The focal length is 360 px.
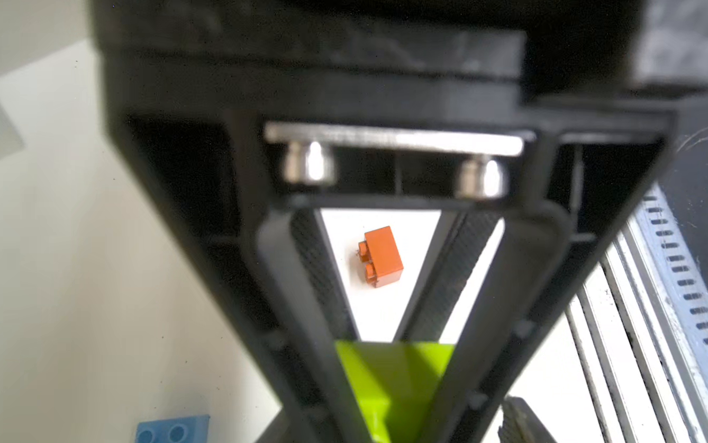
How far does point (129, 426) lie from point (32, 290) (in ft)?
0.365

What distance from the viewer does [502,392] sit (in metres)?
0.060

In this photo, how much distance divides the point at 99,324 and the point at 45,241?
7.4cm

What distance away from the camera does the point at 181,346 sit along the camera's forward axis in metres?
0.257

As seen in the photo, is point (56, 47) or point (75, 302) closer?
point (75, 302)

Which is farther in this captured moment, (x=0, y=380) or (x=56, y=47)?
(x=56, y=47)

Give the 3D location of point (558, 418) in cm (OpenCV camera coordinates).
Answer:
(14.2, 12.8, 22.9)

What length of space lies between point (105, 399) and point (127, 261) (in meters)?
0.083

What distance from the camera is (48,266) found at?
11.03 inches

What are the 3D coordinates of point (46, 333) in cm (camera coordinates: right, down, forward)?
(-19.3, 6.6, 26.3)

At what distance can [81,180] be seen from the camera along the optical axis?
30.6 centimetres

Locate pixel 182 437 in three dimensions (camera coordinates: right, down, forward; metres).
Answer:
(-0.095, 0.115, 0.223)

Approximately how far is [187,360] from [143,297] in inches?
2.11

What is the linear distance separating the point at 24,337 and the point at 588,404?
14.85 inches

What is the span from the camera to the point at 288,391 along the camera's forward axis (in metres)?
0.060

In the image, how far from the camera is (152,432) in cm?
21.9

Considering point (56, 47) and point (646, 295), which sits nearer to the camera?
point (646, 295)

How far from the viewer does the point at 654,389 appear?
23.1 cm

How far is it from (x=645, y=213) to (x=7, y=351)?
1.579 ft

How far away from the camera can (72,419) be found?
0.244 m

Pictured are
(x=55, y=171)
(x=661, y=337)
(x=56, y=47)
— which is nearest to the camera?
(x=661, y=337)

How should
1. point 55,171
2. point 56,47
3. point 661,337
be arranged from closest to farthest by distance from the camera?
point 661,337
point 55,171
point 56,47

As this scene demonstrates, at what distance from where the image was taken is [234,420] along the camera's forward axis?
0.787ft
